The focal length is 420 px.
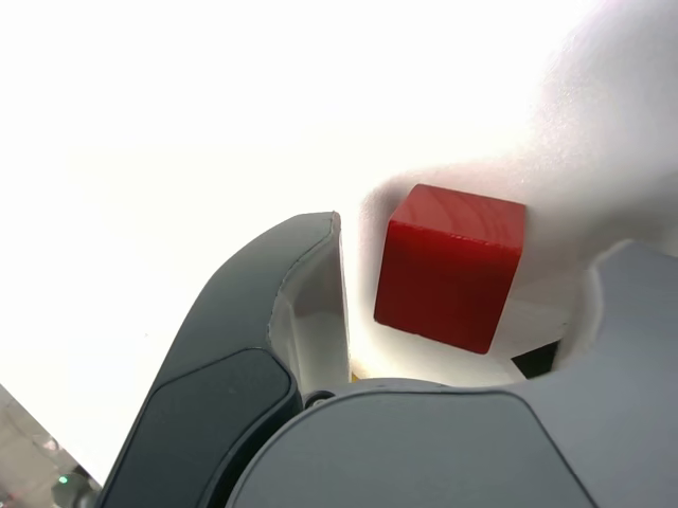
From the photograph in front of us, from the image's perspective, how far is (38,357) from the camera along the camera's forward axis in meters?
0.364

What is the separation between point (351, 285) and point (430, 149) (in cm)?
7.3

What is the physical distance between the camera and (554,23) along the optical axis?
0.122 meters

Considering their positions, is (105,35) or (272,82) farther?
(105,35)

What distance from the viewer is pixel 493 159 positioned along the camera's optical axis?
0.478ft

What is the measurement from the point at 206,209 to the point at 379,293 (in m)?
0.111

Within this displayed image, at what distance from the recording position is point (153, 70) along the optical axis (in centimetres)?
18.5

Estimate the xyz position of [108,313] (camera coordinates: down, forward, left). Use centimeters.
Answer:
(4.2, 28.8, 15.9)

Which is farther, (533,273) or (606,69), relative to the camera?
(533,273)

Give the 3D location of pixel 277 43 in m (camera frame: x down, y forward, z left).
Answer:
(-0.081, 0.157, 0.022)

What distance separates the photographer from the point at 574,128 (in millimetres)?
132

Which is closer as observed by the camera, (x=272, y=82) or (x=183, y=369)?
(x=183, y=369)

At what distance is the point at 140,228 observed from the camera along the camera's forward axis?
0.772 ft

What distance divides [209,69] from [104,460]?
41.0 centimetres

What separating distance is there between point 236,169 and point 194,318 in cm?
12.0

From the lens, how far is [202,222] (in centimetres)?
21.4

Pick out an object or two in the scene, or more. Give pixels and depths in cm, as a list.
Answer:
- red cube (450, 270): 12.8 cm

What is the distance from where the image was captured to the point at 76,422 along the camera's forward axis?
0.395 m
